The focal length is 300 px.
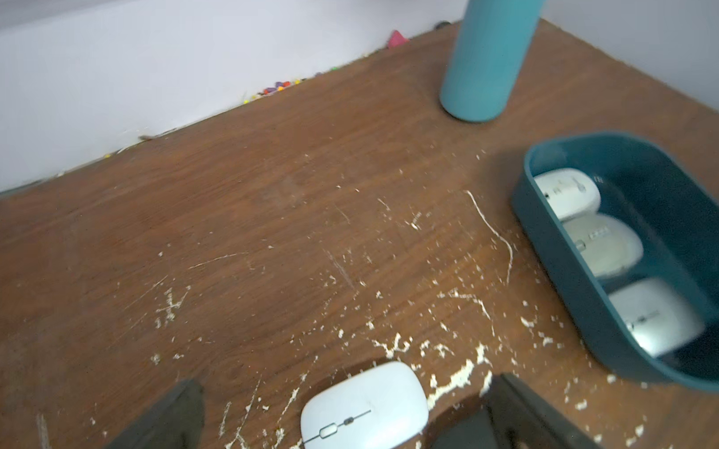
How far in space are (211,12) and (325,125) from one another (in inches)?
8.56

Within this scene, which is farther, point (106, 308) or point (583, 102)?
point (583, 102)

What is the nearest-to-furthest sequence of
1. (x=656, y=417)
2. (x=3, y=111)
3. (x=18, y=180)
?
(x=656, y=417)
(x=3, y=111)
(x=18, y=180)

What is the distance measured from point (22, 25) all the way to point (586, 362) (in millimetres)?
696

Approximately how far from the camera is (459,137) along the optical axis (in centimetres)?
45.3

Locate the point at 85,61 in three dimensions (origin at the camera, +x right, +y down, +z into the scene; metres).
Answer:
(-0.362, -0.201, 0.368)

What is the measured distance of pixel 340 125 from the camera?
0.464m

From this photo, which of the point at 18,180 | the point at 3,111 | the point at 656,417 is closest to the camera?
the point at 656,417

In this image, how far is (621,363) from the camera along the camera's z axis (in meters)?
0.269

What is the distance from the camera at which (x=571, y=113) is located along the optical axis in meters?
0.484

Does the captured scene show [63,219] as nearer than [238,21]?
Yes

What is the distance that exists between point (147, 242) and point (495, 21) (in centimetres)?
48.8

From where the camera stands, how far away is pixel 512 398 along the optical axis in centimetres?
8.2

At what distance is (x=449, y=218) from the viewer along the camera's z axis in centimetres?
38.1

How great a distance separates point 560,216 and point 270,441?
0.366 m

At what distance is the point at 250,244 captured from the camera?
355mm

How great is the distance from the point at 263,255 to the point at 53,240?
0.898 feet

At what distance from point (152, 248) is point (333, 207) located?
0.748 feet

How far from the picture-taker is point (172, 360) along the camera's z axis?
0.287m

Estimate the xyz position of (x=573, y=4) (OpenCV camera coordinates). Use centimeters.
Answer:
(42.0, -40.8, 61.9)

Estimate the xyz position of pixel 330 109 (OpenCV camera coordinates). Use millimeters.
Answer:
(-48, -176, 483)

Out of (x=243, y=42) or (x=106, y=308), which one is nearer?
(x=106, y=308)

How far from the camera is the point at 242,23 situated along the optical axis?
1.445 feet
